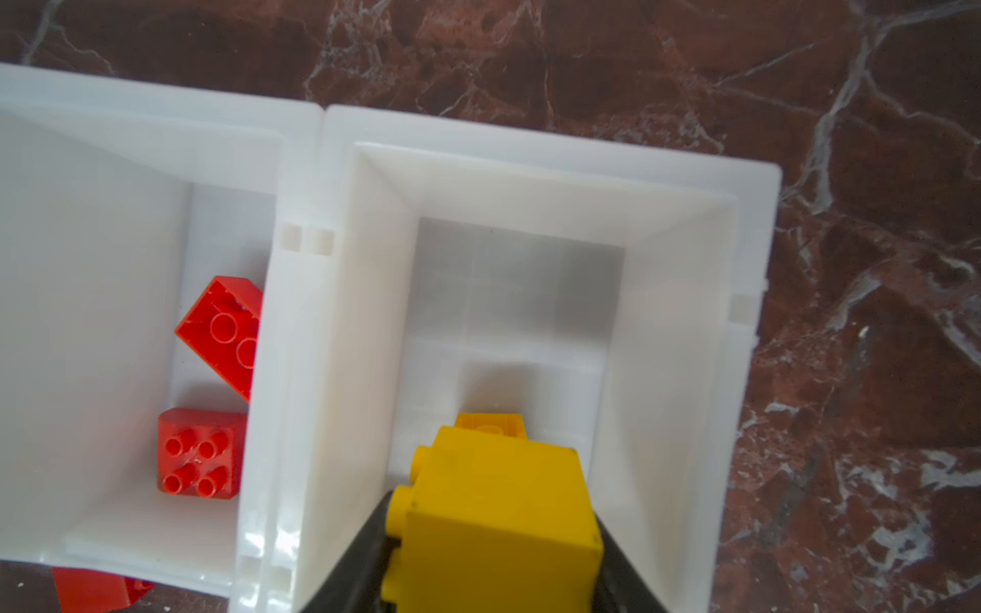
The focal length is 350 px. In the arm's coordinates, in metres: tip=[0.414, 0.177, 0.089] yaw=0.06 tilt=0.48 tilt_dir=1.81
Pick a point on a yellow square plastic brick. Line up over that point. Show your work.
Yellow square plastic brick: at (505, 478)
Where the gripper would land: (474, 505)
Error right in the picture: about 0.009 m
Error up in the picture: about 0.012 m
Picture right, in the arm's axes = (cos(yaw), sin(yaw)) = (cos(0.06), sin(0.06)) = (0.998, 0.060)
Picture up, in the arm's axes = (-sin(yaw), cos(yaw)) = (-0.060, 0.998)
Move = error right * picture right + error up * picture up = 0.009 * (0.998, 0.060) + 0.012 * (-0.060, 0.998) = (0.008, 0.013) m
Target = tip + move = (0.414, 0.177) + (0.008, 0.013) = (0.422, 0.190) m
Distance to move = sqrt(0.008^2 + 0.013^2) = 0.015 m
Already lined up (within 0.02 m)? 0.015 < 0.02, so yes
